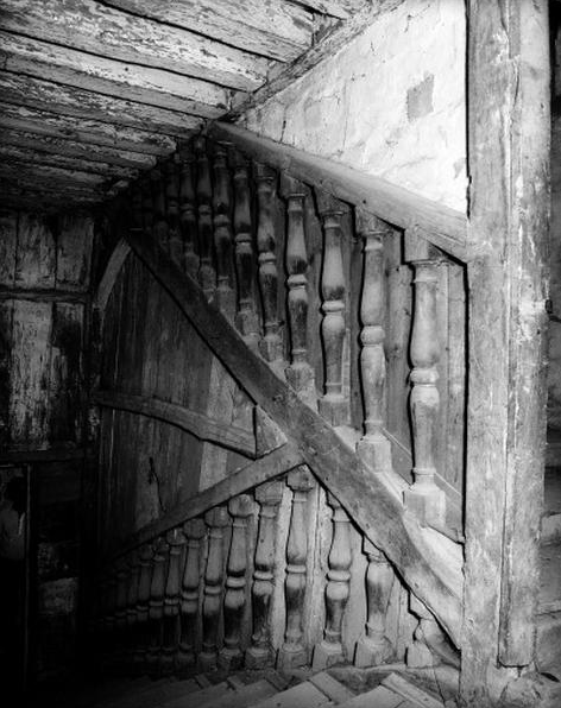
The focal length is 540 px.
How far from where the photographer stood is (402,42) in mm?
1684

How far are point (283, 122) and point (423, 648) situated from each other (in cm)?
200

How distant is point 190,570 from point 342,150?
224cm

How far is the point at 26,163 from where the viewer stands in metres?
3.18

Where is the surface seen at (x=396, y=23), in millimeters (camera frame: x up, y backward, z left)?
(1050, -1705, -368)

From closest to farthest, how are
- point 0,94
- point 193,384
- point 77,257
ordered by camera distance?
point 0,94 < point 193,384 < point 77,257

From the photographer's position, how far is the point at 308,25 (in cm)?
189

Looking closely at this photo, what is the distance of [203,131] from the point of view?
8.70ft

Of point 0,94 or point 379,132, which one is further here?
point 0,94

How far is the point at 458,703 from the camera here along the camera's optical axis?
145 centimetres

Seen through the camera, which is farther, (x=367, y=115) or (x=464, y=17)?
(x=367, y=115)

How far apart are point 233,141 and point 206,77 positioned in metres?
0.29

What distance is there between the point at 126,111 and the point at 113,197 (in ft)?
4.86

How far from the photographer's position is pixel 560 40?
7.32 ft

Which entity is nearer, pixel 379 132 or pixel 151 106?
pixel 379 132

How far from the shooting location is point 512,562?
1.35 meters

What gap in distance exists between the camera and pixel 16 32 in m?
1.92

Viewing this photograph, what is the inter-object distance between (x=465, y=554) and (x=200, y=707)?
4.28 ft

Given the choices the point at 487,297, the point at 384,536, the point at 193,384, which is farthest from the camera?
the point at 193,384

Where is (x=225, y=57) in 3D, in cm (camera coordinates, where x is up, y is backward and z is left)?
(115, -208, 21)

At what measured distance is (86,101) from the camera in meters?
2.43

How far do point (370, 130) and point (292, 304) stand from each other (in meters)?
0.68

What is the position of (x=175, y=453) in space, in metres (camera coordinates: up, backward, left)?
(-0.61, -3.30, 0.64)
